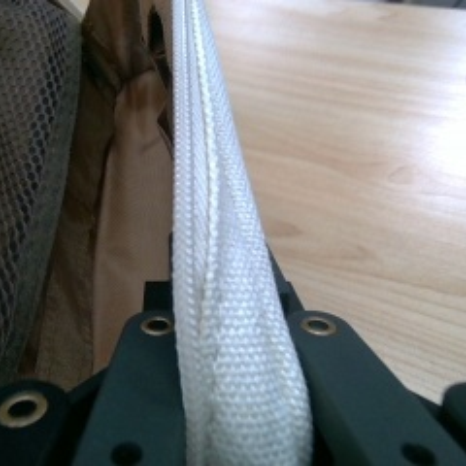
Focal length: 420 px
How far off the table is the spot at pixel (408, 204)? approximately 0.0 inches
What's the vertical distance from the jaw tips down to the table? approximately 3.4 inches
